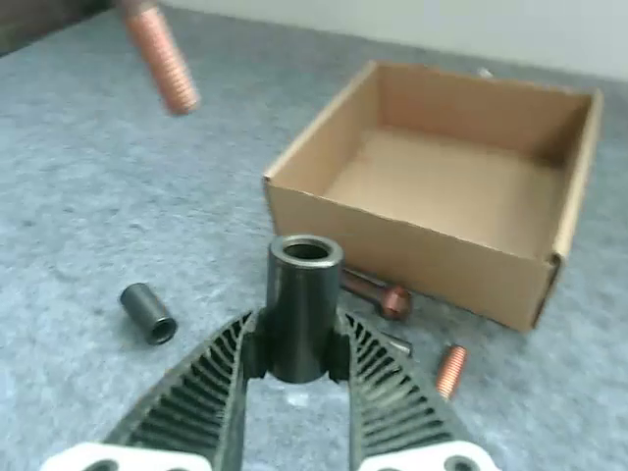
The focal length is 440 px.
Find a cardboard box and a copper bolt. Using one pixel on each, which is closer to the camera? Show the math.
Cardboard box: pixel (444, 177), depth ≈ 30.6 cm
Copper bolt: pixel (452, 365), depth ≈ 20.4 cm
Comparison: 20.4 < 30.6
Closer: copper bolt
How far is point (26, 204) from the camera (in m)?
0.333
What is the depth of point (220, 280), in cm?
26.2
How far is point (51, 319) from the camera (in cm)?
25.3
